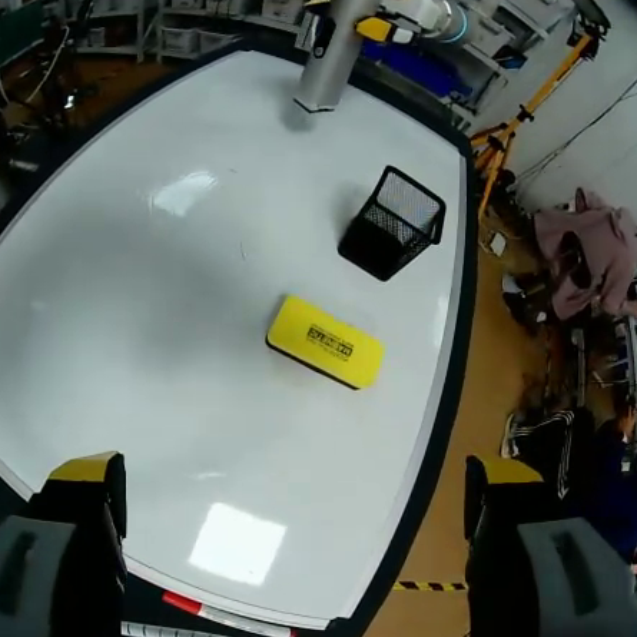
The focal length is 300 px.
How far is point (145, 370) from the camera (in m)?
0.251
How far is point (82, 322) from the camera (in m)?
0.245
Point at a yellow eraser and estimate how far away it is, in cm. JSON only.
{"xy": [305, 332], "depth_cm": 27.3}
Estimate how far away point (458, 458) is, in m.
1.159
